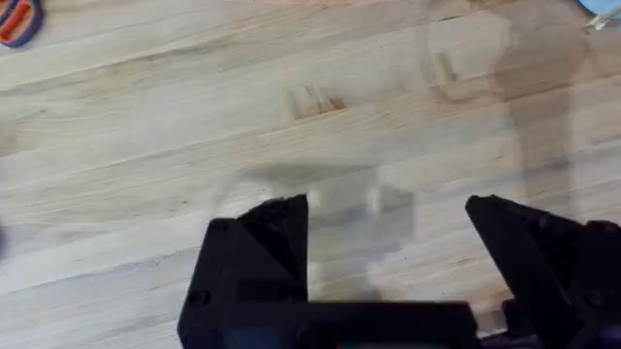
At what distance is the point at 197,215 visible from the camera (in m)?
0.492

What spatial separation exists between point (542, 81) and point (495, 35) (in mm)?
95

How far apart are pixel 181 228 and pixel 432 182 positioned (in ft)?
1.169

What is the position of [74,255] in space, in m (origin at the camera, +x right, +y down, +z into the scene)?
(-0.322, 0.107, 0.487)

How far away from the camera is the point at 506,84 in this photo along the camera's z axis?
1.655 ft

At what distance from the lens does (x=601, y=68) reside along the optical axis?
0.508 m

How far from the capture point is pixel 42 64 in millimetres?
495

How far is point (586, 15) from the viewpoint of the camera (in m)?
0.509

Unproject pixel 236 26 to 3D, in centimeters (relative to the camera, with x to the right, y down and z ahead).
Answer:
(-10.1, -21.5, 50.1)

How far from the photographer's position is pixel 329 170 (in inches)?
19.57

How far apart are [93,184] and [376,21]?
1.507ft

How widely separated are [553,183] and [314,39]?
0.396 m

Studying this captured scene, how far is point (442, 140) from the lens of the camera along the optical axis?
501mm

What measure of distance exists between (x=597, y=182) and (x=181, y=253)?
0.595m

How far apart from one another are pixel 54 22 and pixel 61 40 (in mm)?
27

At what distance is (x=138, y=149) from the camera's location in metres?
0.494

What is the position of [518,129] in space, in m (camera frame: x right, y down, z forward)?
(0.300, -0.069, 0.503)

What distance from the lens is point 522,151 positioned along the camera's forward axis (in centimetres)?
50.2
